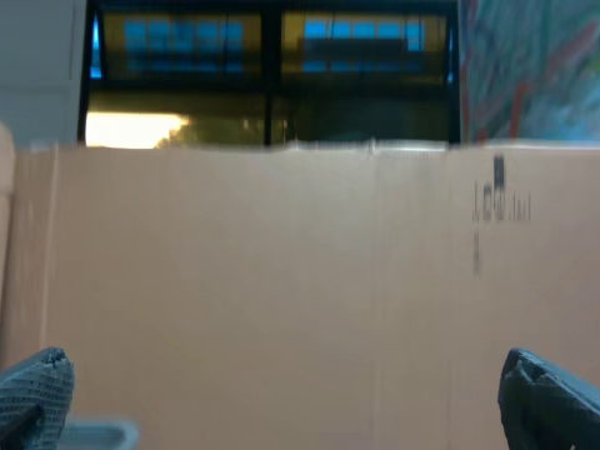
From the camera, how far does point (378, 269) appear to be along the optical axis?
66.1 centimetres

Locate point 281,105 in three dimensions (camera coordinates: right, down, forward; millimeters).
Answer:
(-78, -502, 1708)

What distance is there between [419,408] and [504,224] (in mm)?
324

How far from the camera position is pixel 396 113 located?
170.2 cm

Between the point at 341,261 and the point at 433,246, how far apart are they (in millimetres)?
148

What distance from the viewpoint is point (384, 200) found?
663mm

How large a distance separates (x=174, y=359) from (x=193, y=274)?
145 mm

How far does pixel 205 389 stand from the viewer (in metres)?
0.662

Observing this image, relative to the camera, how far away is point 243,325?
66.2 centimetres

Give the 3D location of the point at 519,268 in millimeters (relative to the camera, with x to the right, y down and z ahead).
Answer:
(348, 69, 659)

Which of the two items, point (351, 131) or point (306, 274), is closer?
point (306, 274)

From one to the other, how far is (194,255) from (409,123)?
4.261 ft

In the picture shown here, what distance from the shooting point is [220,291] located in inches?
26.07

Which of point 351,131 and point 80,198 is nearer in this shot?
point 80,198

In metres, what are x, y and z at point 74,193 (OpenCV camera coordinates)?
(-0.377, -0.053, 0.658)

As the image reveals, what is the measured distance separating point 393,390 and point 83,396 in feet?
1.686

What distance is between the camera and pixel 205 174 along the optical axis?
2.178ft

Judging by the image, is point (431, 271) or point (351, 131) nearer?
point (431, 271)

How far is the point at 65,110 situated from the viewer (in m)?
1.341

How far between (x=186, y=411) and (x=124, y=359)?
0.136m

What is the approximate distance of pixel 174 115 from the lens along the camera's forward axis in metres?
1.725
